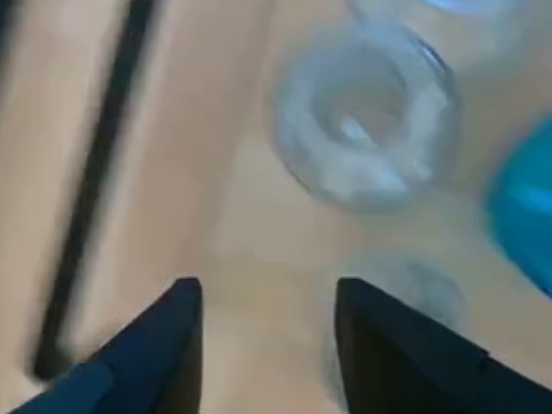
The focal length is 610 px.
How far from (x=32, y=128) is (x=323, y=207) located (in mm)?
186

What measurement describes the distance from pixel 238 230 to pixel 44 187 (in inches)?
5.31

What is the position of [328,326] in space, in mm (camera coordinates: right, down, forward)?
(23, 54, 282)

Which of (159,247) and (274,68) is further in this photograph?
(159,247)

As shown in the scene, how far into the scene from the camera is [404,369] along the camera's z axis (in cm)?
7.8

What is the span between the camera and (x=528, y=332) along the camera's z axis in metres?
0.268

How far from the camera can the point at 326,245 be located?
28.4 centimetres

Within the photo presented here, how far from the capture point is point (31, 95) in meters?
0.353

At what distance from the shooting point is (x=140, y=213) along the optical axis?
0.340 m

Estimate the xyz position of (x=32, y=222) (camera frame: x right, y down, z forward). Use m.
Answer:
(-0.145, 0.010, 0.350)

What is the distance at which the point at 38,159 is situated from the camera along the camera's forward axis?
351 millimetres

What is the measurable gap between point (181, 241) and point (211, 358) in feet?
0.220

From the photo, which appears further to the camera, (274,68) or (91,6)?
(91,6)

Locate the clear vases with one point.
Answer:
(368, 115)

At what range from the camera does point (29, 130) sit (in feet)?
1.156

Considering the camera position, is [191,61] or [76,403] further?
[191,61]

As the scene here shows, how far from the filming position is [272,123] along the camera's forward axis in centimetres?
29.0

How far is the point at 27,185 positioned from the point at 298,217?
0.172 metres
